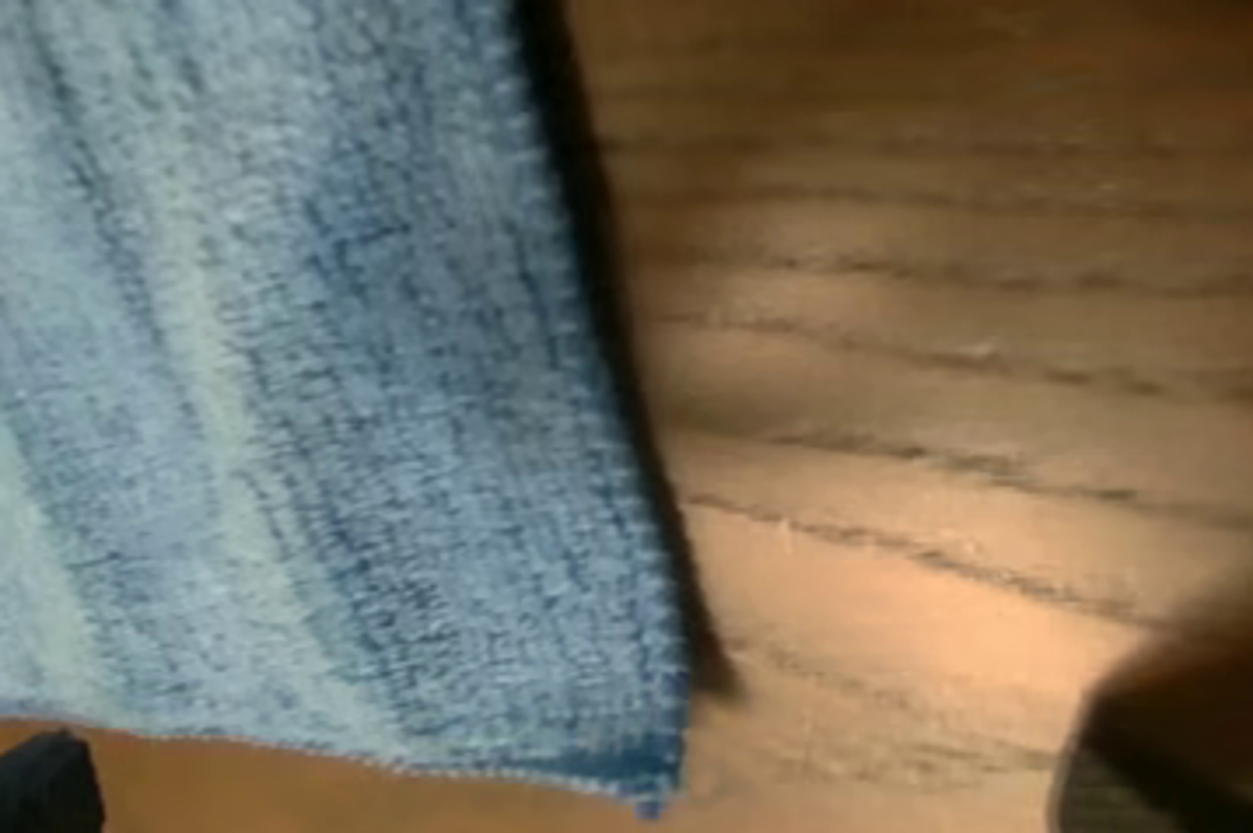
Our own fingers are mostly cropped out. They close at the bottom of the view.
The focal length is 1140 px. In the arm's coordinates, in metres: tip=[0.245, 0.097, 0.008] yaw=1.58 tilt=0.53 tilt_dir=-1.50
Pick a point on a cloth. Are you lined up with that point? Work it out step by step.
Cloth: pixel (12, 215)
Spot straight below the gripper: (685, 665)
Error right in the image ~ -0.098 m
Error up in the image ~ 0.030 m
Image right, in the arm's axes = (cos(yaw), sin(yaw)) = (cos(1.58), sin(1.58)) = (-0.009, 1.000)
Image up, in the arm's axes = (-sin(yaw), cos(yaw)) = (-1.000, -0.009)
Move = error right * image right + error up * image up = -0.098 * (-0.009, 1.000) + 0.030 * (-1.000, -0.009) = (-0.029, -0.098) m
New position = tip + move = (0.245, 0.097) + (-0.029, -0.098) = (0.216, -0.001) m
Length of the move = sqrt((-0.029)**2 + (-0.098)**2) = 0.102 m
Lined up (within 0.02 m)? 0.102 >= 0.02, so no
